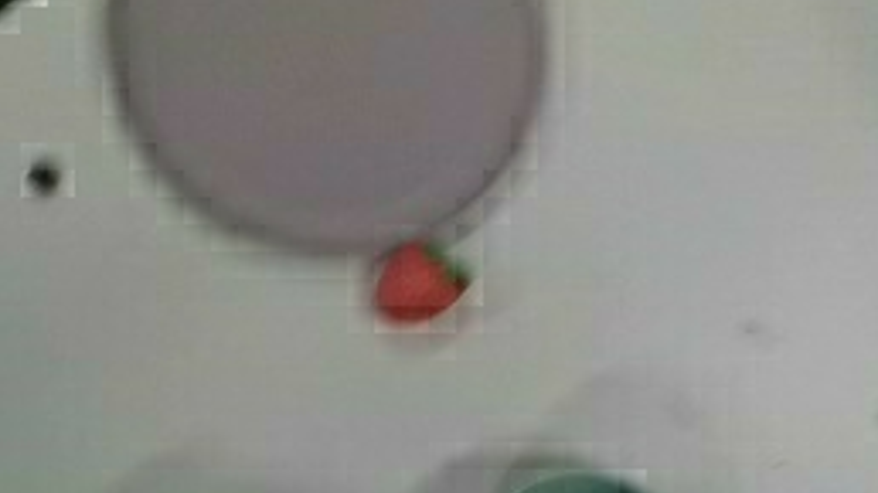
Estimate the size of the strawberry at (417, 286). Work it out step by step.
True size ≈ 4.5 cm
Edges: (392, 318), (441, 257)
Size in pixels = √((441 − 392)² + (318 − 257)²) = 78 px
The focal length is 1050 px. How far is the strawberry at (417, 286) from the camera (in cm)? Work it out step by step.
Depth = focal length × true size ÷ size in pixels = 1050 × 4.5 ÷ 78 = 60.6 cm
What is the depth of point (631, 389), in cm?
60.8
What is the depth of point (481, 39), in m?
0.60
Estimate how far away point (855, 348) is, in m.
0.60
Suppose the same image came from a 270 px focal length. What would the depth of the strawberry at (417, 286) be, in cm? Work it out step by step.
Depth = focal length × true size ÷ size in pixels = 270 × 4.5 ÷ 78 = 15.6 cm
